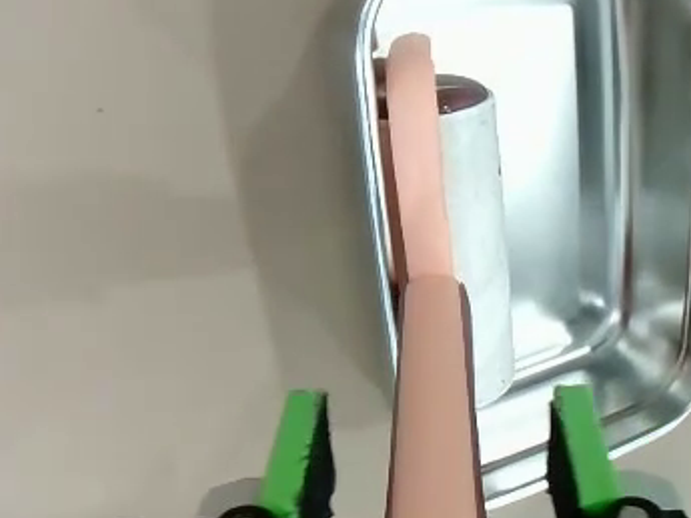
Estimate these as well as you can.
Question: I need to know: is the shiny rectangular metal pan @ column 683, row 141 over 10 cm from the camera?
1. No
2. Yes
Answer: 2. Yes

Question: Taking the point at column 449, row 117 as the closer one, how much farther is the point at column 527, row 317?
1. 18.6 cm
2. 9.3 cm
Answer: 2. 9.3 cm

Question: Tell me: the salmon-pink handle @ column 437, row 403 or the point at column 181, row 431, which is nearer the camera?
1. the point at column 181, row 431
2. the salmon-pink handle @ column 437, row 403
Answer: 2. the salmon-pink handle @ column 437, row 403

